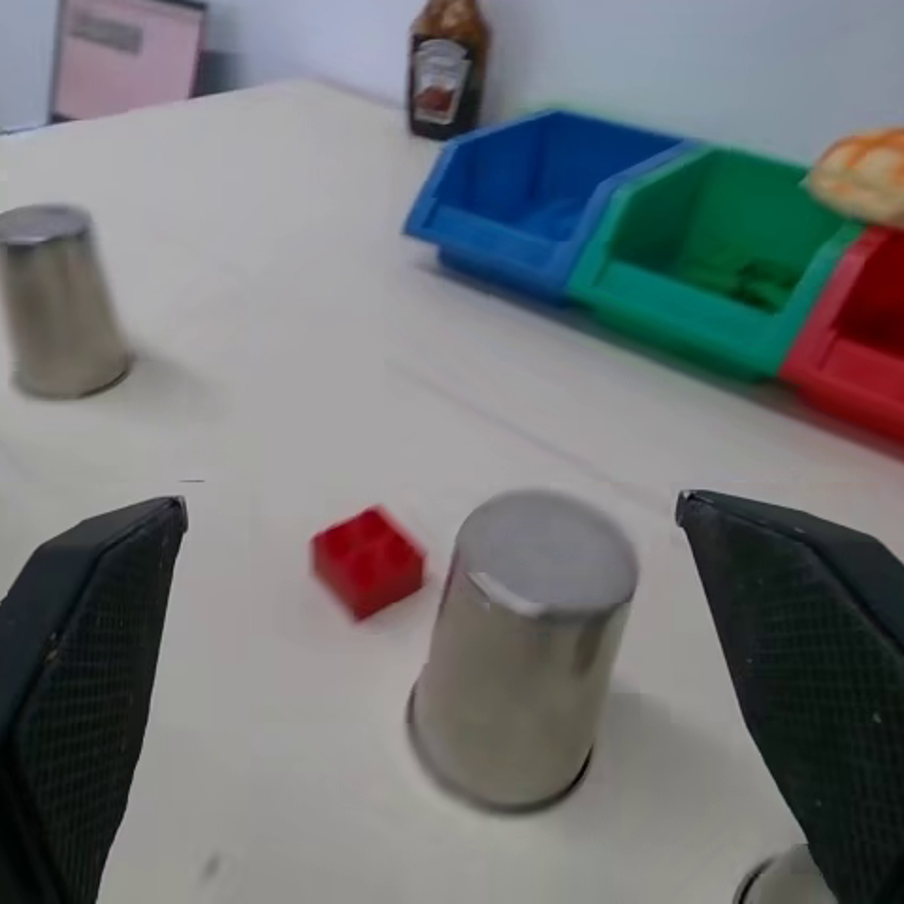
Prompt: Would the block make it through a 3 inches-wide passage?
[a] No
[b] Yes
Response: b

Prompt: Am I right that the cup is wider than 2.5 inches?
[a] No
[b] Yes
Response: a

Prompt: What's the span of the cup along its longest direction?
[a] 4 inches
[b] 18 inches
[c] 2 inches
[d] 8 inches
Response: a

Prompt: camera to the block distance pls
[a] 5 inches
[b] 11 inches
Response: b

